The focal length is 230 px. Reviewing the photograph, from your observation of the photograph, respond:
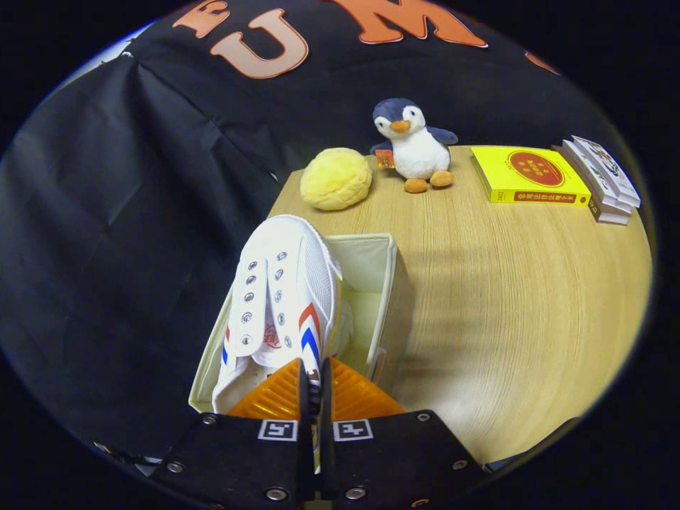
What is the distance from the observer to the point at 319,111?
60.2 centimetres

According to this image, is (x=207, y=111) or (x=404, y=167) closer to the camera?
(x=404, y=167)

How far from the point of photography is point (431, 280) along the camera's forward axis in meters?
0.33

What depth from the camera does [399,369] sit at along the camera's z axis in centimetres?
27.1

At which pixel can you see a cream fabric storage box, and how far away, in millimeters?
(389,284), 175 millimeters

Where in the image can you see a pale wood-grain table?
[513, 297]

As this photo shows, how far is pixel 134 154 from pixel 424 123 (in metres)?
0.79

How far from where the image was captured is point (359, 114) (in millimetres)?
579

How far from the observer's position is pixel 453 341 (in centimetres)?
26.5

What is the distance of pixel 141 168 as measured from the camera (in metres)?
0.47

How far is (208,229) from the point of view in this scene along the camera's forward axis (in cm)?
72.9

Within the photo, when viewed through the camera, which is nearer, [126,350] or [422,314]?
[422,314]

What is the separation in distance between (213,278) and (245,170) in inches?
19.20

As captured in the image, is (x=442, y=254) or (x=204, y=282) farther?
(x=204, y=282)

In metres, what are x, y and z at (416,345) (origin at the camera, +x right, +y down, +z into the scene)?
(0.108, 0.138, 0.282)

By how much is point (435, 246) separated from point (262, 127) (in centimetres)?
76.1

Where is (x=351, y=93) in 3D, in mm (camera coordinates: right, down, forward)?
(51, -530, 510)

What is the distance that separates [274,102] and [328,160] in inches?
17.31

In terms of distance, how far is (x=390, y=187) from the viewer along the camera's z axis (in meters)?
0.48
